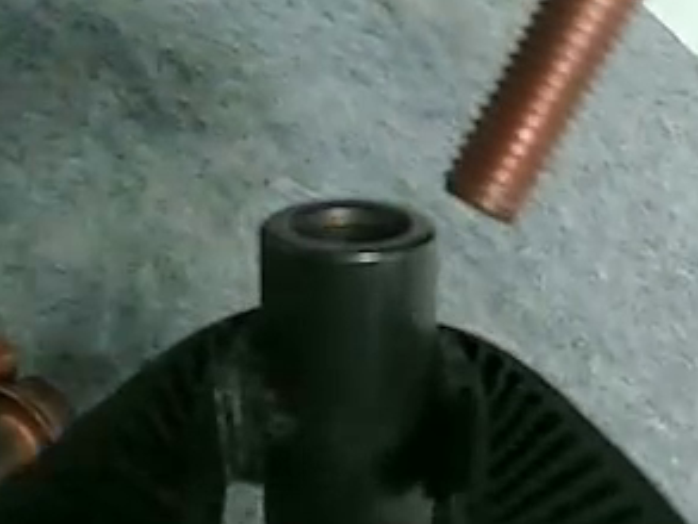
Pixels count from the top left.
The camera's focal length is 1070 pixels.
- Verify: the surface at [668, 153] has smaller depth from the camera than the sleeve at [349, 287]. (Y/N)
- N
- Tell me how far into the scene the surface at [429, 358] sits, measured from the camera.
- Its depth is about 11.7 centimeters.
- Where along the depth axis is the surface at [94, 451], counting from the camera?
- I'd estimate 10.2 centimeters.
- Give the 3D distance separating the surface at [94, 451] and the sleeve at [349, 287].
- About 2.8 centimeters.
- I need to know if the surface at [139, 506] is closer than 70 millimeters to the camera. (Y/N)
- N
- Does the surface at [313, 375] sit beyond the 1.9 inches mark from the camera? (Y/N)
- Y
